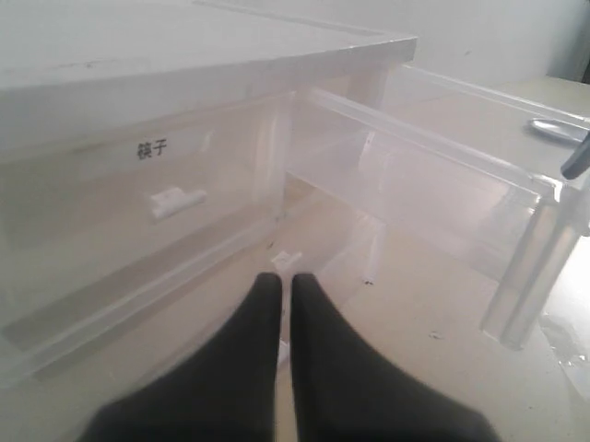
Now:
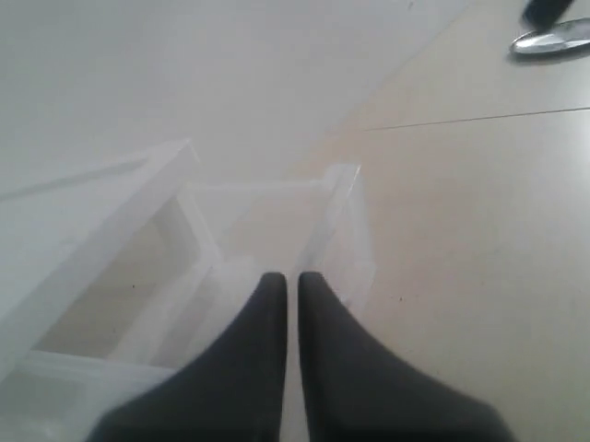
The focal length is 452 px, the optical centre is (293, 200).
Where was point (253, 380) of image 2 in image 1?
on the gripper
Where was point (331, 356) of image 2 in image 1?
on the gripper
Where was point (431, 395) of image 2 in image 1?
on the gripper
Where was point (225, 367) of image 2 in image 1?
on the gripper
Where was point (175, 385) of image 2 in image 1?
on the gripper
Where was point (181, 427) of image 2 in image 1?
on the gripper
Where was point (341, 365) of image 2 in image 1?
on the gripper
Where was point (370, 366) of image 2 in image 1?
on the gripper
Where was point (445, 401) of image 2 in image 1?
on the gripper
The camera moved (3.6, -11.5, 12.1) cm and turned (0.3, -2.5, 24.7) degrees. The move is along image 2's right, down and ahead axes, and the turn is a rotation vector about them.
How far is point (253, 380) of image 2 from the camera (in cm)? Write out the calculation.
Same point in image 1: it moves with the camera, so can't triangulate
Estimated depth ≈ 6.6 cm
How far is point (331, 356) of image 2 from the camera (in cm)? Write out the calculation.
Same point in image 1: it moves with the camera, so can't triangulate
Estimated depth ≈ 7.6 cm
